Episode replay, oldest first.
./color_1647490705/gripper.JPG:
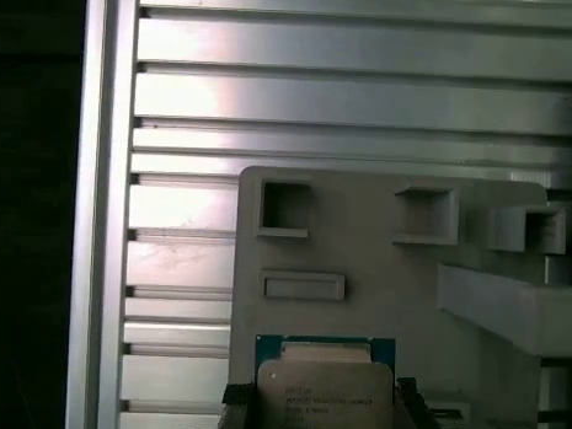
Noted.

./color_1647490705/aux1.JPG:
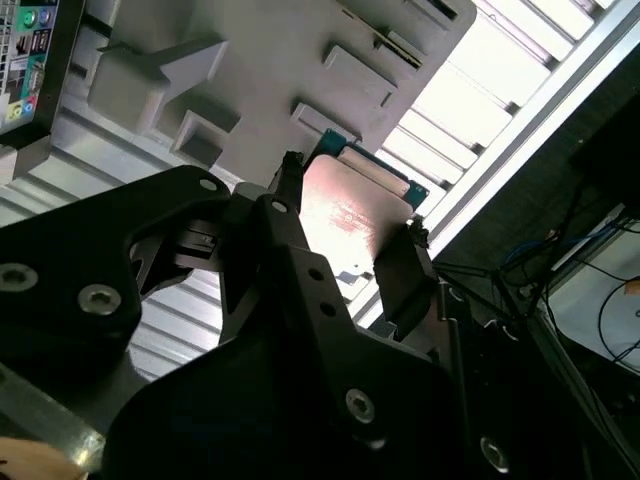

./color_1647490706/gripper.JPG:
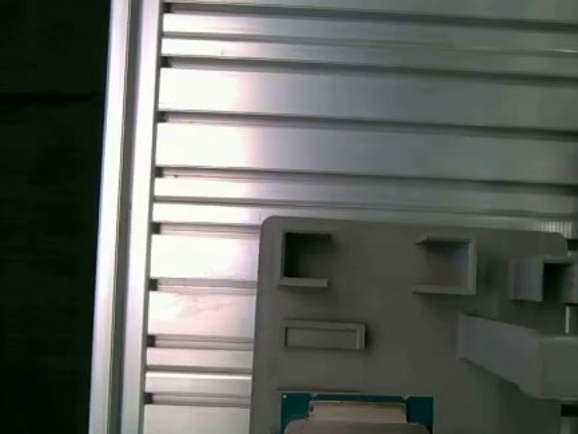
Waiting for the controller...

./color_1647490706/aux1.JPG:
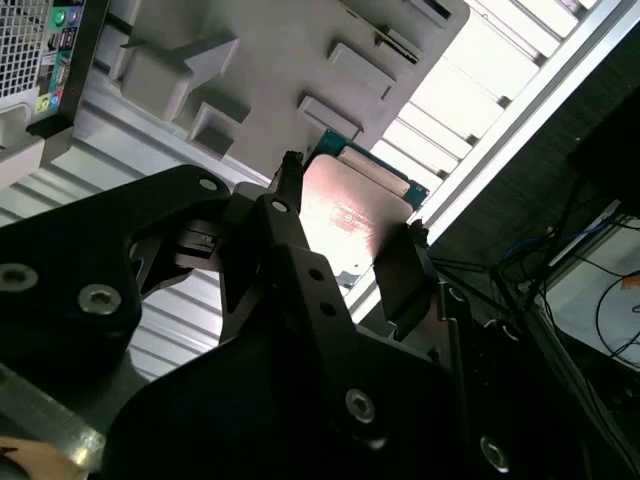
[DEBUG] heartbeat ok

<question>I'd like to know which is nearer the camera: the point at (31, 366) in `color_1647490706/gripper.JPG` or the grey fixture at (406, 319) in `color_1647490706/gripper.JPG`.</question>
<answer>The point at (31, 366) in `color_1647490706/gripper.JPG` and the grey fixture at (406, 319) in `color_1647490706/gripper.JPG` differ in depth, and the closer of them is the grey fixture at (406, 319) in `color_1647490706/gripper.JPG`.</answer>
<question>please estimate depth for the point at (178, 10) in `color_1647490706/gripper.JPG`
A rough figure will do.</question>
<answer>The depth at the point at (178, 10) in `color_1647490706/gripper.JPG` is 40 centimetres.</answer>
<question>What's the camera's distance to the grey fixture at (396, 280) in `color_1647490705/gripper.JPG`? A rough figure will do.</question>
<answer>The grey fixture at (396, 280) in `color_1647490705/gripper.JPG` lies at roughly 34 centimetres from the camera.</answer>
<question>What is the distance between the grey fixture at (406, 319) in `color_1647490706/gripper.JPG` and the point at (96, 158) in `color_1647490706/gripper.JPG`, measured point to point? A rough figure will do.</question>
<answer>The grey fixture at (406, 319) in `color_1647490706/gripper.JPG` and the point at (96, 158) in `color_1647490706/gripper.JPG` sit about 103 centimetres from each other.</answer>
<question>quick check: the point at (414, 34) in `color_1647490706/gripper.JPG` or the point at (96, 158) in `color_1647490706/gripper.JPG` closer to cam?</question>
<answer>Looking at the point at (414, 34) in `color_1647490706/gripper.JPG` and the point at (96, 158) in `color_1647490706/gripper.JPG`, the camera sits closer to the point at (414, 34) in `color_1647490706/gripper.JPG`.</answer>
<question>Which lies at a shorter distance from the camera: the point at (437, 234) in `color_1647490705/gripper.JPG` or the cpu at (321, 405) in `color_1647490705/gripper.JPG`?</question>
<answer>Of the two, the point at (437, 234) in `color_1647490705/gripper.JPG` and the cpu at (321, 405) in `color_1647490705/gripper.JPG`, the one nearest the camera is the cpu at (321, 405) in `color_1647490705/gripper.JPG`.</answer>
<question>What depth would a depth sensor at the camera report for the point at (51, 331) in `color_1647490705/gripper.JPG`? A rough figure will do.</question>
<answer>The depth of the point at (51, 331) in `color_1647490705/gripper.JPG` is 117 centimetres.</answer>
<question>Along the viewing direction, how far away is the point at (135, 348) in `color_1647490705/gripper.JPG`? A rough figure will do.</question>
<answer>The point at (135, 348) in `color_1647490705/gripper.JPG` is at a depth of 35 centimetres.</answer>
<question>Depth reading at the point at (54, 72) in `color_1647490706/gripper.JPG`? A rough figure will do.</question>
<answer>The camera sees the point at (54, 72) in `color_1647490706/gripper.JPG` at a depth of 125 centimetres.</answer>
